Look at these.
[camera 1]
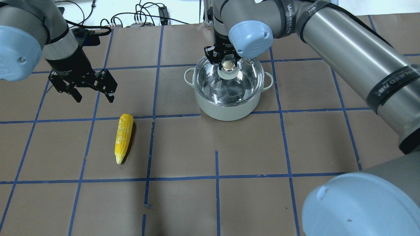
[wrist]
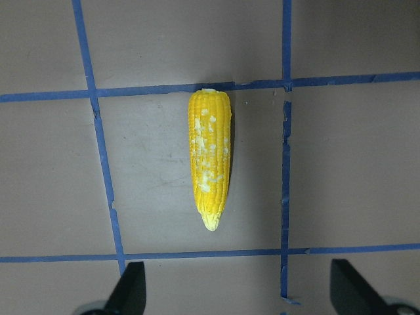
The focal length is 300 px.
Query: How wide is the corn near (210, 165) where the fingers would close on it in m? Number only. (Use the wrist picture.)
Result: 0.049
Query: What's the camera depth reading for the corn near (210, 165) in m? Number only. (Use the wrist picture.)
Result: 0.356
